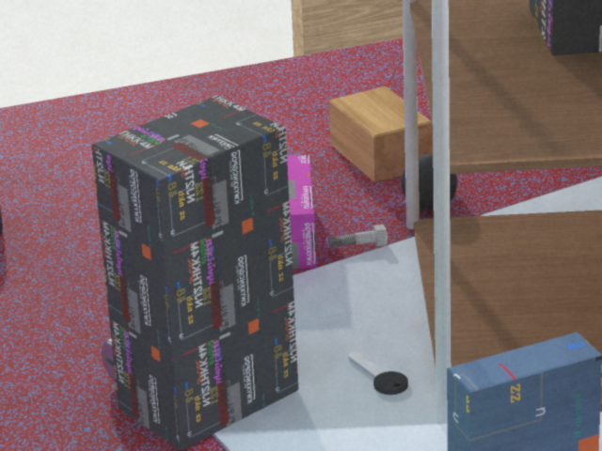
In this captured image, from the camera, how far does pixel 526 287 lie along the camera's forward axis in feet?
4.288

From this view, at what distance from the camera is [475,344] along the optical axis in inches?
49.16

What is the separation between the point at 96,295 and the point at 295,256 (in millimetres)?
135

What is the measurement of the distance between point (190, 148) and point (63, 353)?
220 mm

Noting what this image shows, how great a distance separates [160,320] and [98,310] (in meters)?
0.191

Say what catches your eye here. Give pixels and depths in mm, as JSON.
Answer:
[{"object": "box", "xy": [198, 268], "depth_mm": 1128}, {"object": "key", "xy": [381, 378], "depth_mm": 1223}]

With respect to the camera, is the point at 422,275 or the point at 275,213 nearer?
the point at 275,213

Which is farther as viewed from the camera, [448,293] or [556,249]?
[556,249]

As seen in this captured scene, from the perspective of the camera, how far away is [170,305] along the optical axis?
112.4 centimetres

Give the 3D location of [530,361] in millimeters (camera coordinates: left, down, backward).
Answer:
(-126, 75, -1114)

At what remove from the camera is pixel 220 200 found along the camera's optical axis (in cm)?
112.1

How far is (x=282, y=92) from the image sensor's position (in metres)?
1.602

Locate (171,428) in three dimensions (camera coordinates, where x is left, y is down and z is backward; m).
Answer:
(0.075, 0.118, -1.169)

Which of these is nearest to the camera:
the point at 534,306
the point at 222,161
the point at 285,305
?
the point at 222,161

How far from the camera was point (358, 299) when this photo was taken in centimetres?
131.3

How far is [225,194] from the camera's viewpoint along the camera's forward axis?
1.122 m

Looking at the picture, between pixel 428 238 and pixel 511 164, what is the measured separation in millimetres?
265

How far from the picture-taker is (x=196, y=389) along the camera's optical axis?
1.161 meters
